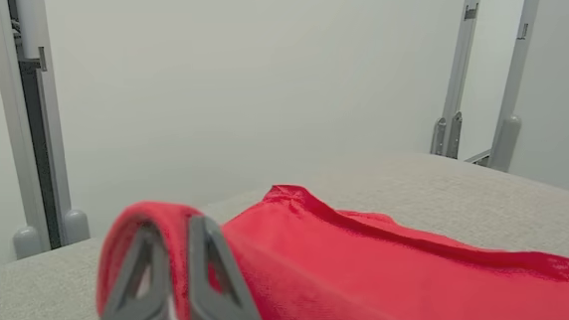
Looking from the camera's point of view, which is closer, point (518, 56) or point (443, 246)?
point (443, 246)

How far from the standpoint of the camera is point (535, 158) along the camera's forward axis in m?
1.33

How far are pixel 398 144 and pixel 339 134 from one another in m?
0.21

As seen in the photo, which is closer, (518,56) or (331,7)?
(331,7)

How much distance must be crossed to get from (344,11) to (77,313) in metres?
0.85

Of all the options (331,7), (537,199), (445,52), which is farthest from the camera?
(445,52)

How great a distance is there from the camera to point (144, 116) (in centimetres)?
79.4

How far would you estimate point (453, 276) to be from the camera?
1.245ft

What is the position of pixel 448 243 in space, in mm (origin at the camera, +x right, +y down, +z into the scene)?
(131, 69, 411)

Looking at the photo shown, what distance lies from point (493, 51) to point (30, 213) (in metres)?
1.15

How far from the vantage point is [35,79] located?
67.2 centimetres

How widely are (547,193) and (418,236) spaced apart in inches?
9.59

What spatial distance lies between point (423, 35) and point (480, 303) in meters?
0.95

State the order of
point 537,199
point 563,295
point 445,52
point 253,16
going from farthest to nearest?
point 445,52 > point 253,16 > point 537,199 > point 563,295

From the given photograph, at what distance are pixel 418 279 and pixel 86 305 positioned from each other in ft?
0.82

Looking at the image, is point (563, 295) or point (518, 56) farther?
point (518, 56)

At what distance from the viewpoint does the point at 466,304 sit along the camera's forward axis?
1.137 feet

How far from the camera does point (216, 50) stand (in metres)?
0.85

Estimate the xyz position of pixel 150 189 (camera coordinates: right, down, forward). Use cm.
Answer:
(-23.3, 5.0, 82.9)

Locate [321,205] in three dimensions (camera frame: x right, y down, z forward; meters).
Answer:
(0.036, 0.044, 0.474)

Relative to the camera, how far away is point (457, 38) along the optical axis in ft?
4.22

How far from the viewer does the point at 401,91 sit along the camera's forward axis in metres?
1.21

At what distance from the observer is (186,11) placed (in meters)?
0.80
